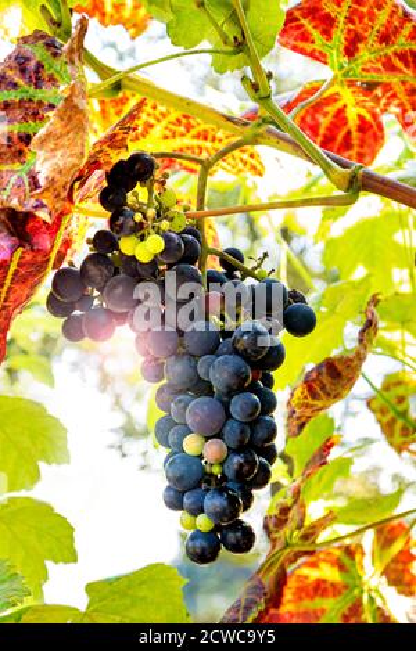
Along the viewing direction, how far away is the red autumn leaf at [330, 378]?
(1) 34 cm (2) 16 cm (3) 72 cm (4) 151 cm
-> 3
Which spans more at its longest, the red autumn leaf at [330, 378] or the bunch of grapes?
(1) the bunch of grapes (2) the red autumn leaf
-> 1
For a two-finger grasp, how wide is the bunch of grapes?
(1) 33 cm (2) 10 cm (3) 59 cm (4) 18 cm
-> 2
